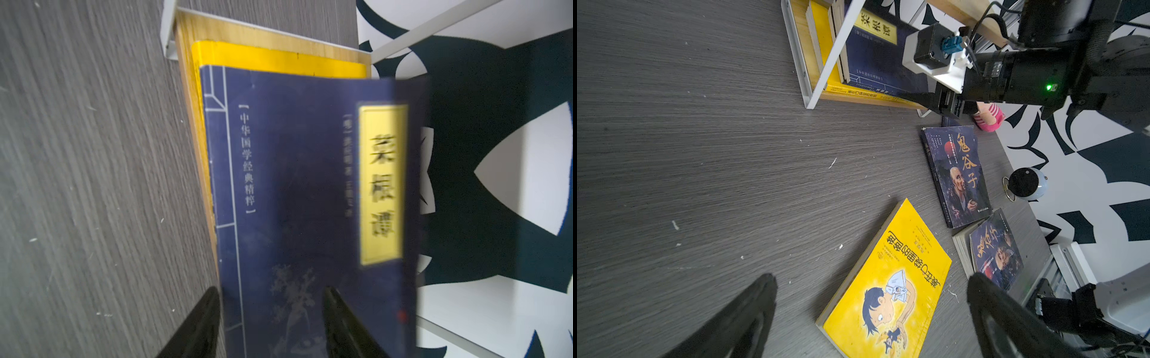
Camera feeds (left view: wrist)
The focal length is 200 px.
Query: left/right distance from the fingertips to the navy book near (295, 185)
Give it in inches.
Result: That's 0.5in right.
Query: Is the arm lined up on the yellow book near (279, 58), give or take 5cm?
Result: no
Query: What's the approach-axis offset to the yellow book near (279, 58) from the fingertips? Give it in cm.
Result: Around 8.9cm forward.
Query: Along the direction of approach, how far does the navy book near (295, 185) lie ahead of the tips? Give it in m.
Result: Around 0.033m forward.
